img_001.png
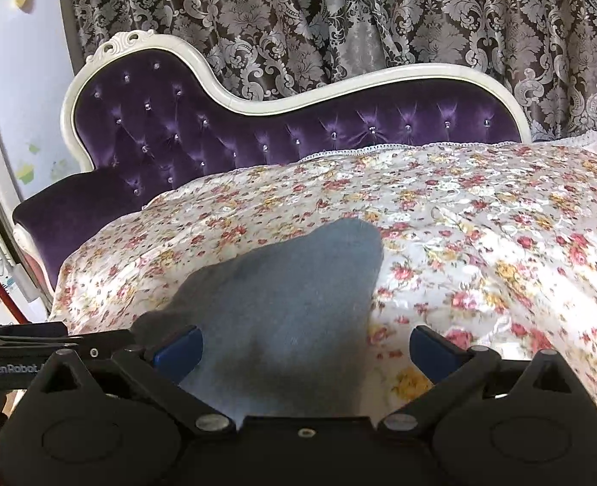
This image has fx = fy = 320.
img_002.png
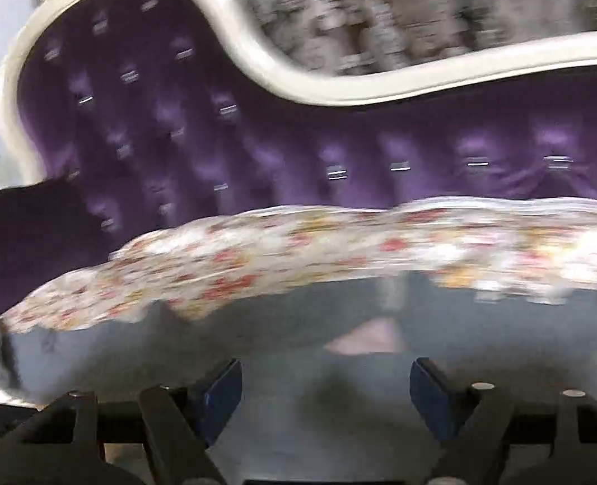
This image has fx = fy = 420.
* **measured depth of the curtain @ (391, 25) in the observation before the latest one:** 60.6 cm.
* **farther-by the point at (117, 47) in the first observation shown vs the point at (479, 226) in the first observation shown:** 36.9 cm.
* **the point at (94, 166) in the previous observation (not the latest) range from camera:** 75.3 cm.
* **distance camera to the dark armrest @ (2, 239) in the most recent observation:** 52.8 cm.
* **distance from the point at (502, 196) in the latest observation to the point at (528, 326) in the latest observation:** 22.1 cm.
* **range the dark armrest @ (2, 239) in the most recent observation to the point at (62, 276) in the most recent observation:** 12.4 cm.
